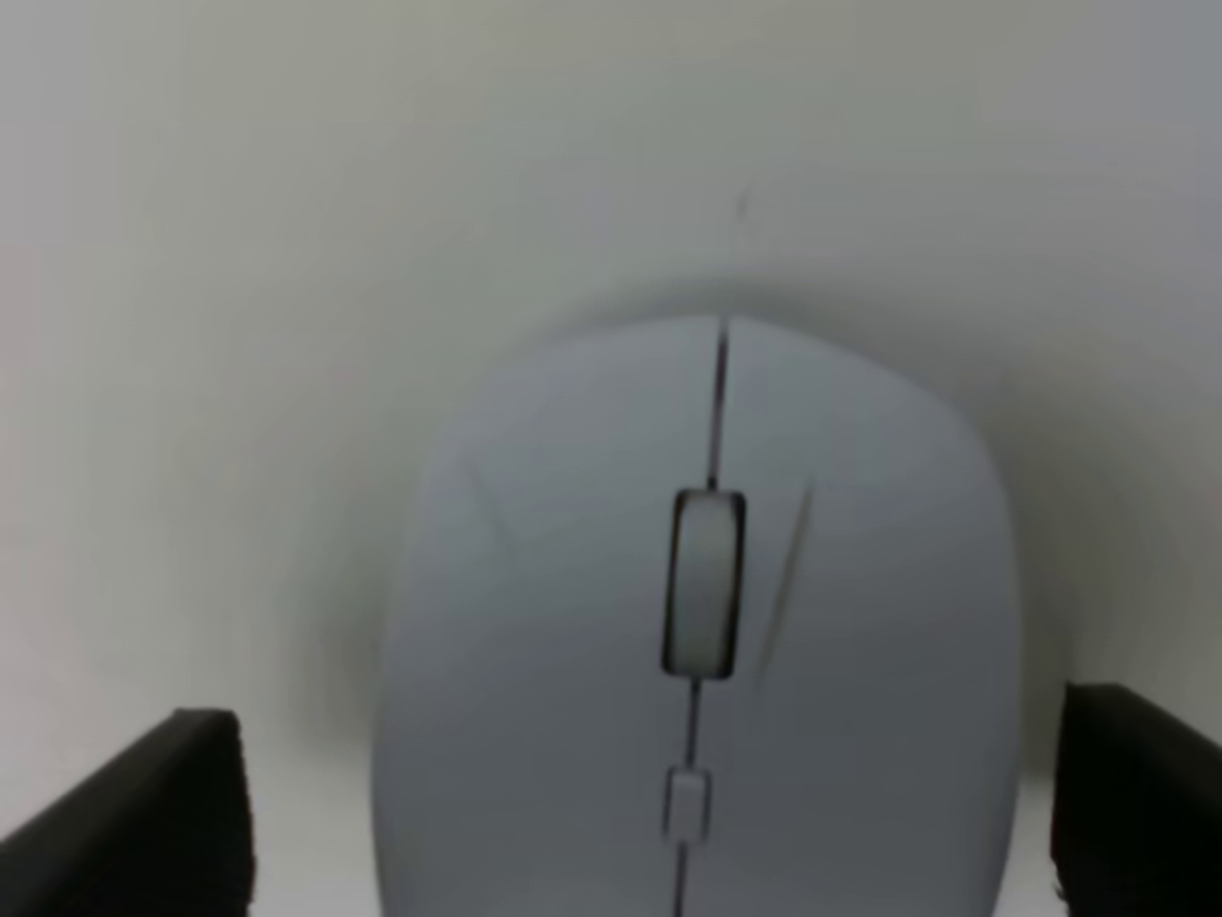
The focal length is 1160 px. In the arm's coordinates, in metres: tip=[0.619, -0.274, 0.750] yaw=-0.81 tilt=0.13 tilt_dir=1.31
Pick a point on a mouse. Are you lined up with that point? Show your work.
Mouse: at (699, 631)
Spot straight below the gripper: (639, 750)
Offset right in the image ≈ 0.005 m
Offset up in the image ≈ 0.020 m
Image right, in the arm's axes = (cos(yaw), sin(yaw)) = (cos(-0.81), sin(-0.81)) = (0.689, -0.724)
Image up, in the arm's axes = (-sin(yaw), cos(yaw)) = (0.724, 0.689)
Move = offset right × image right + offset up × image up = 0.005 × (0.689, -0.724) + 0.020 × (0.724, 0.689) = (0.018, 0.010) m
New position = tip + move = (0.619, -0.274) + (0.018, 0.010) = (0.637, -0.264) m
Length of the move = √(0.018² + 0.010²) = 0.021 m
Lined up (within 0.02 m)? 0.021 ≥ 0.02, so no
